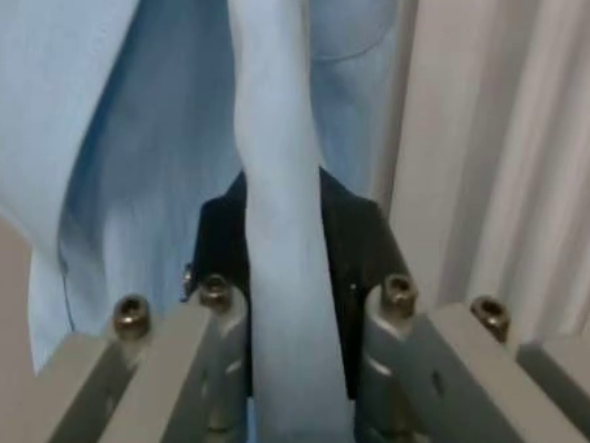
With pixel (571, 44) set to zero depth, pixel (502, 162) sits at 5 centimetres.
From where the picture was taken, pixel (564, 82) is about 37 centimetres away.
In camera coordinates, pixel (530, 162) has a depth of 40 centimetres.
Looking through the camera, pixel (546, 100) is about 38 centimetres away.
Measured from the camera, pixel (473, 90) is 40 centimetres away.
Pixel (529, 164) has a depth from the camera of 40 centimetres.
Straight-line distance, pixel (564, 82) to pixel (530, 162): 6 centimetres.
